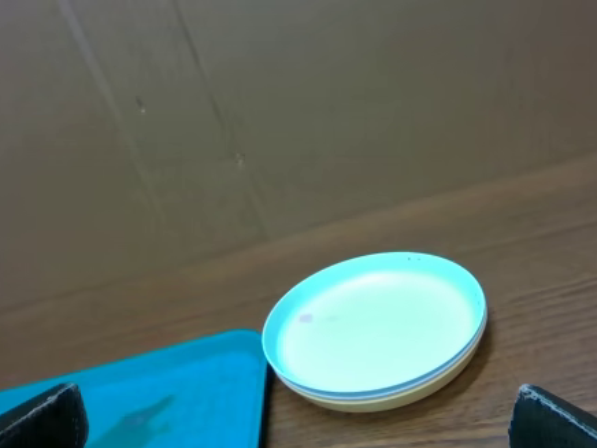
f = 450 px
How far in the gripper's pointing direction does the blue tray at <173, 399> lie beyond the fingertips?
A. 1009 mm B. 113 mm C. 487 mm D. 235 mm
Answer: D
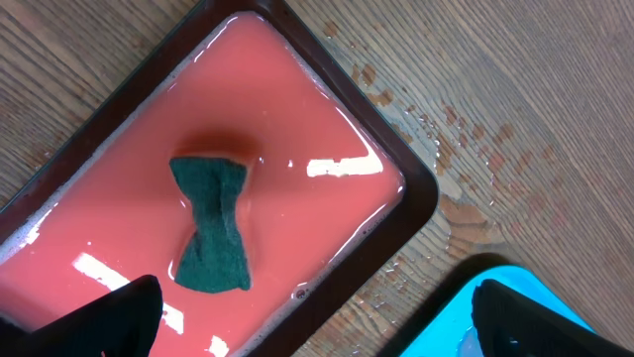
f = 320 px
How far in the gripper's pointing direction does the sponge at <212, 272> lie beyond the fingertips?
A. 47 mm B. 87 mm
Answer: B
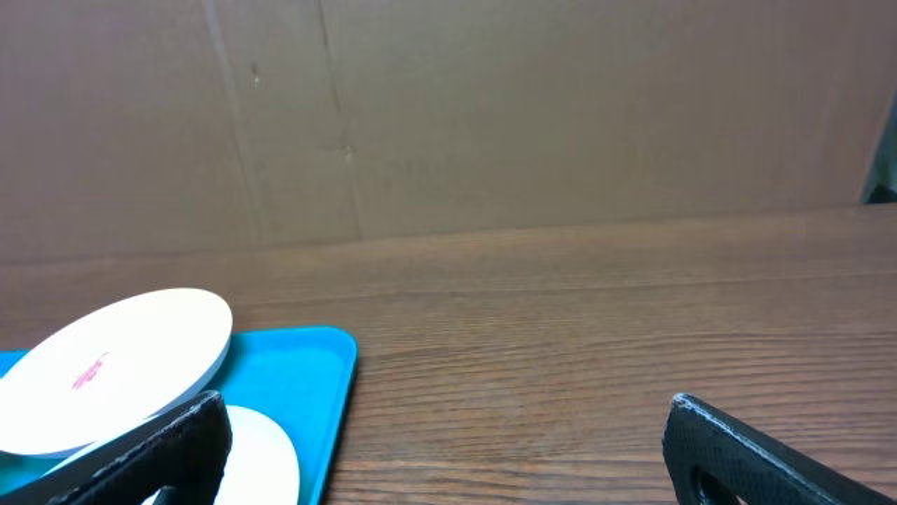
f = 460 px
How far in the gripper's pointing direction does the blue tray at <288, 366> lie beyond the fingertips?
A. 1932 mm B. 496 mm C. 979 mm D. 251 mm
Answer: D
